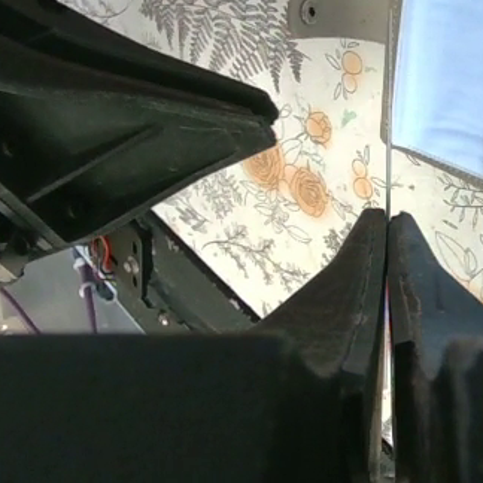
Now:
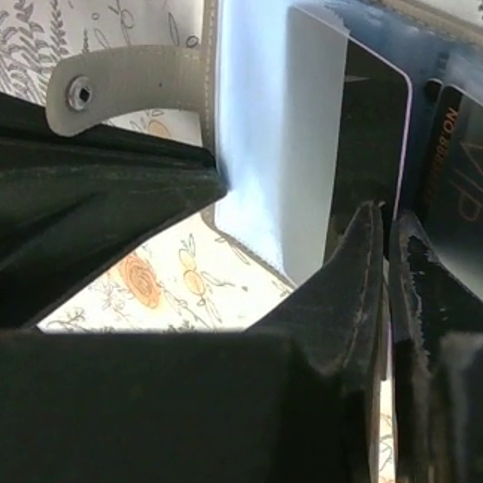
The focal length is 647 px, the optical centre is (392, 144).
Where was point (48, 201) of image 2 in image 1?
moved
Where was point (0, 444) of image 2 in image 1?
on the gripper
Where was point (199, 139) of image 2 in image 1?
[382, 65]
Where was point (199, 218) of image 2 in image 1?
[377, 131]
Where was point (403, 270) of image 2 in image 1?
on the gripper
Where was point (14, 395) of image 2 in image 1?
on the gripper
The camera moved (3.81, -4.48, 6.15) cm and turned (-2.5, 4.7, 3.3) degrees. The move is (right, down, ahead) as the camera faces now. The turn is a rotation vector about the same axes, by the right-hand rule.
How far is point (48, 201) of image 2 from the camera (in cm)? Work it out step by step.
In image 1: it moved, so can't triangulate
Depth ≈ 17.6 cm
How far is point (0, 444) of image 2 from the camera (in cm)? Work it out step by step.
In image 1: it moves with the camera, so can't triangulate
Depth ≈ 3.0 cm
